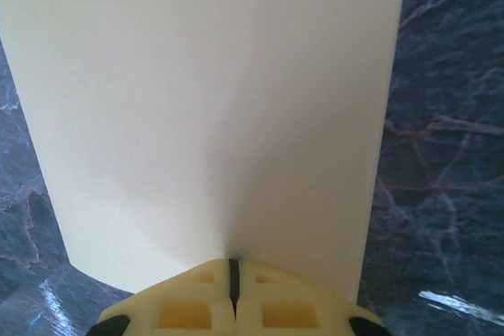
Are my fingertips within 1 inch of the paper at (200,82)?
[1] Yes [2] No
[2] No
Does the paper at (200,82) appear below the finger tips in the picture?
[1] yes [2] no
[2] no
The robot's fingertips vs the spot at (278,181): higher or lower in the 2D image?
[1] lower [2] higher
[1] lower
